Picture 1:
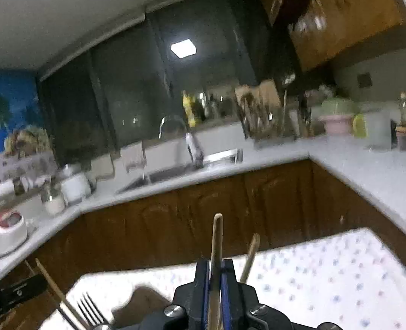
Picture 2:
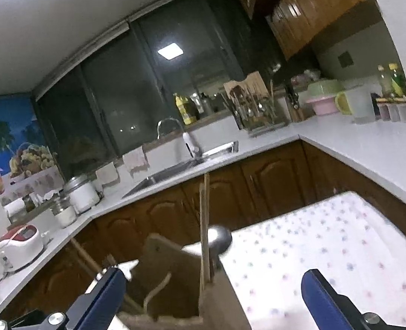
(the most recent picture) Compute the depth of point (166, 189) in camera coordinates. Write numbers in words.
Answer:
Four feet.
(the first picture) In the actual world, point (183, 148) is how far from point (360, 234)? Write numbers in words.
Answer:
Five feet.
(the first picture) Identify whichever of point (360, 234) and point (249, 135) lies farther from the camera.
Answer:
Point (249, 135).
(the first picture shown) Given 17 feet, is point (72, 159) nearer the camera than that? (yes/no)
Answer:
Yes.
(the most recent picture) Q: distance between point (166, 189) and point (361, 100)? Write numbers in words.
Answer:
Four feet.
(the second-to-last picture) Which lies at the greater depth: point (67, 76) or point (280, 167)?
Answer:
Point (67, 76).
